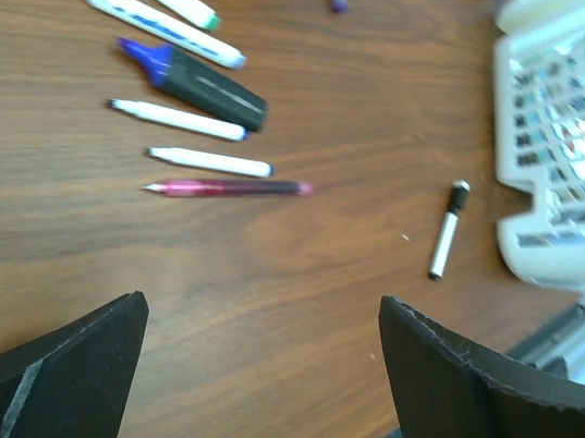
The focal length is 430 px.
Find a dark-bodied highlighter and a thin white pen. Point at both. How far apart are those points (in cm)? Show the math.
Dark-bodied highlighter: pixel (180, 75), depth ≈ 24.3 cm
Thin white pen: pixel (143, 110), depth ≈ 23.8 cm
Gap across the image ≈ 2.9 cm
Depth gap = 24.3 - 23.8 = 0.5 cm
Distance = √(gap across the image² + depth gap²) = √(2.9² + 0.5²) = 2.9 cm
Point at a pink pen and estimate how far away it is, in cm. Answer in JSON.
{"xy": [172, 187], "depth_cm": 24.7}
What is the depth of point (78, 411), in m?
0.10
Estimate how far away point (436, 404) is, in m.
0.10
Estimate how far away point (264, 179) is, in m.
0.29
